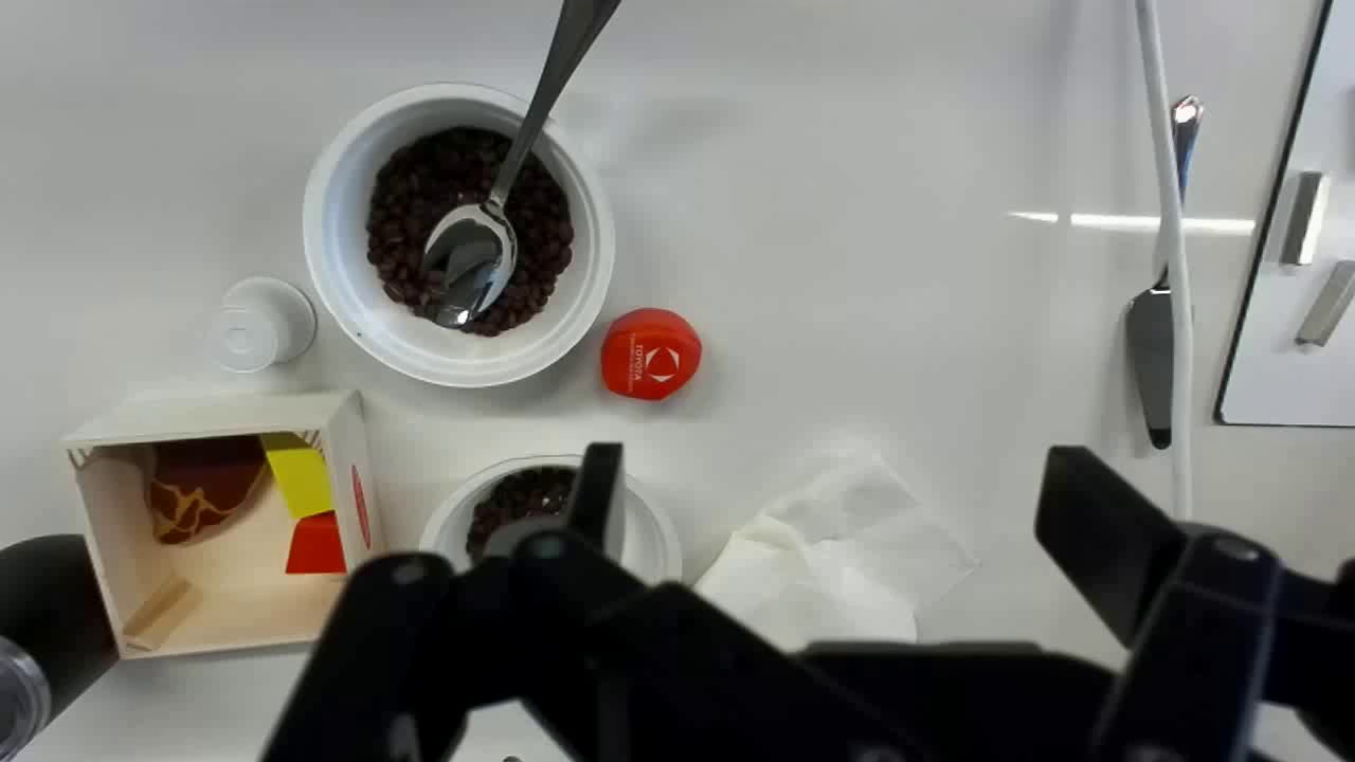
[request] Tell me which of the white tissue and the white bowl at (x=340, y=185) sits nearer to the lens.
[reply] white bowl
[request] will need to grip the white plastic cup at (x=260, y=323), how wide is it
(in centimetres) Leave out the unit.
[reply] 5.1
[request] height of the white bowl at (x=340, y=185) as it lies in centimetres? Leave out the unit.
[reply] 6.1
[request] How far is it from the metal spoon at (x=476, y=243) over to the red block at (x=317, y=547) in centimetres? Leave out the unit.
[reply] 20.9
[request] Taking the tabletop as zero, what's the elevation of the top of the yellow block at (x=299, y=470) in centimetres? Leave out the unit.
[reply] 4.5
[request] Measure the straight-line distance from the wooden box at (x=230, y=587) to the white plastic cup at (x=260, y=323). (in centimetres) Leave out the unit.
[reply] 19.4
